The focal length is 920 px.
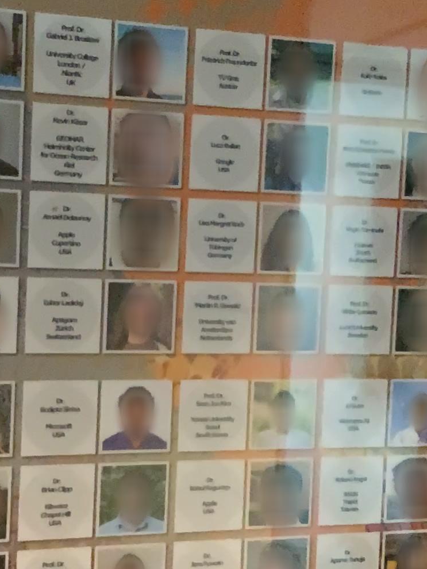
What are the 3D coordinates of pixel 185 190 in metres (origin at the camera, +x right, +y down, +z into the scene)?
(-0.03, -0.09, 0.88)

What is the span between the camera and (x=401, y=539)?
3.24ft

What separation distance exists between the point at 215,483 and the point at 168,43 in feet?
1.40

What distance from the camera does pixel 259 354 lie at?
92 cm

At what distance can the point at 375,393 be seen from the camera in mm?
964

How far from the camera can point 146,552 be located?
0.90 meters

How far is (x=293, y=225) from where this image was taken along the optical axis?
0.92m

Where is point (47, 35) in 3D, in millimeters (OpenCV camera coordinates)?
(-150, -226, 828)

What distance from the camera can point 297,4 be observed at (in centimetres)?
90

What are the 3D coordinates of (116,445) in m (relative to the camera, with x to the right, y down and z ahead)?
(-0.09, 0.15, 0.88)

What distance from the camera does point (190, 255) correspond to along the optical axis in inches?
35.0

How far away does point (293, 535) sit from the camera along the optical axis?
3.10 ft

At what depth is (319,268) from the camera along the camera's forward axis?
3.06 feet
